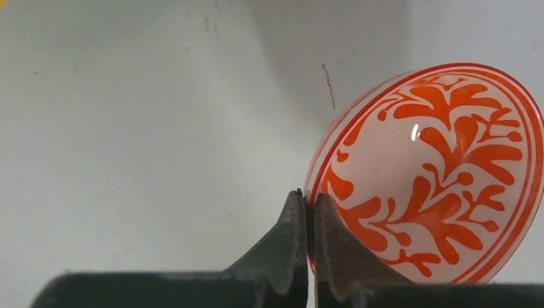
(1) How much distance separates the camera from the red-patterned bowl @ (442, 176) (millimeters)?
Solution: 166 millimeters
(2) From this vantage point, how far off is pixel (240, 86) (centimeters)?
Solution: 20.0 centimeters
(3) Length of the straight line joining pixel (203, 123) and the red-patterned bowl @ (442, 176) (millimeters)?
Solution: 121 millimeters
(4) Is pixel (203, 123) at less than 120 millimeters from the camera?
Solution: no
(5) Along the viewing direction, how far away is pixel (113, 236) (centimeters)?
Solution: 21.0 centimeters
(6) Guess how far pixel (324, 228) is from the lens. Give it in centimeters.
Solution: 10.3 centimeters
